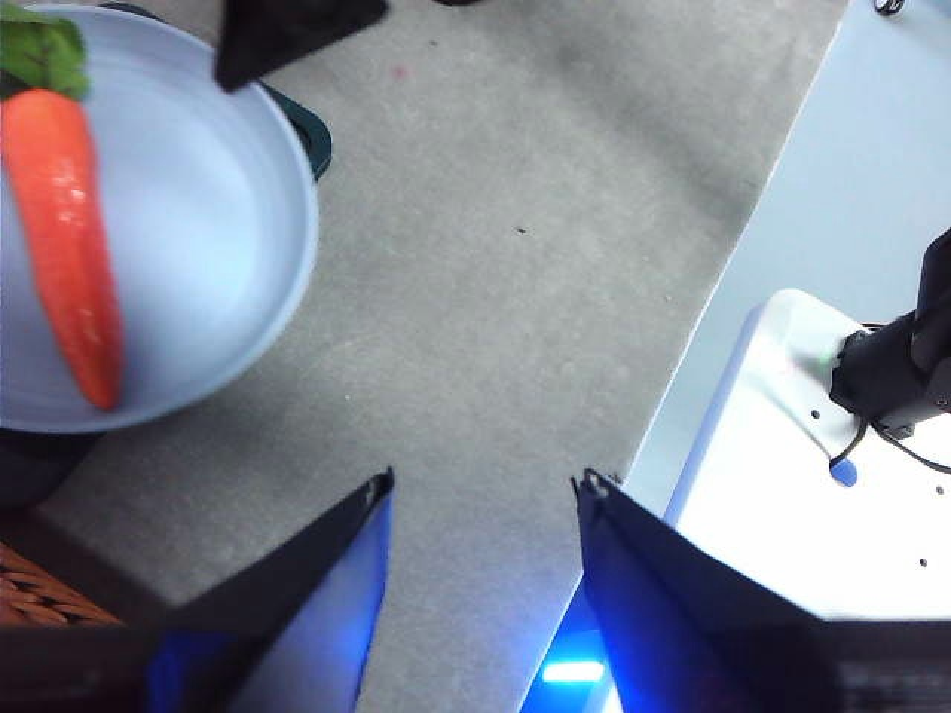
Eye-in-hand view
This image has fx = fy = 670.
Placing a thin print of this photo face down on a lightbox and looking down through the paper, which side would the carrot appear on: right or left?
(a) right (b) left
a
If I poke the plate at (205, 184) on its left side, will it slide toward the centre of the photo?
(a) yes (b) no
a
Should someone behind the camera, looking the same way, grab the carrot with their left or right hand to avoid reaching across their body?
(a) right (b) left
b
